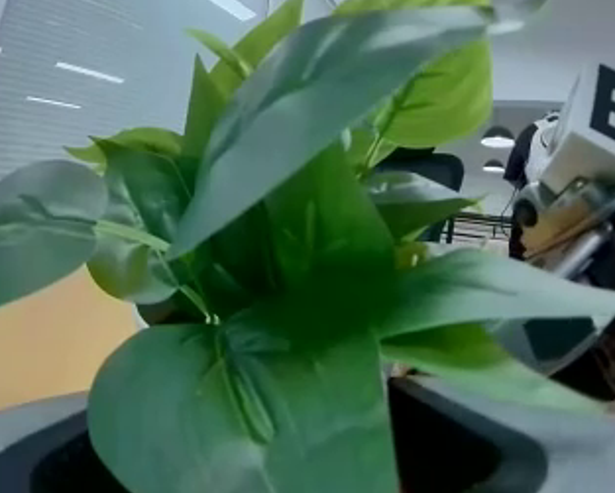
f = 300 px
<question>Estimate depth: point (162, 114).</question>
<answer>93.1 cm</answer>
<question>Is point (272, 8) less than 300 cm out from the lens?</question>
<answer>Yes</answer>
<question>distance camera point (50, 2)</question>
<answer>51.4 cm</answer>
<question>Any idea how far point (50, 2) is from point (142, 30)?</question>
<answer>32.5 cm</answer>
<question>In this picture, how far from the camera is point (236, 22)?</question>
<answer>112.6 cm</answer>
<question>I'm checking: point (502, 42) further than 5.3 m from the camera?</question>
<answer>No</answer>
